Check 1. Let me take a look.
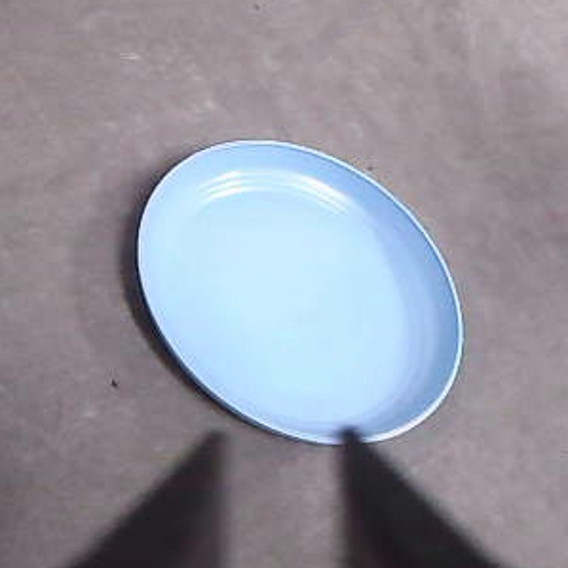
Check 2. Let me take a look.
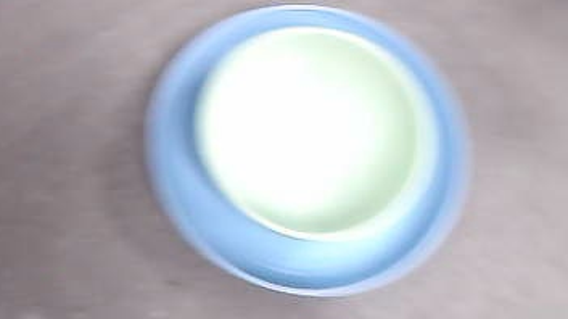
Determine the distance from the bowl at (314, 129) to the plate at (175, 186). Approx. 4 inches
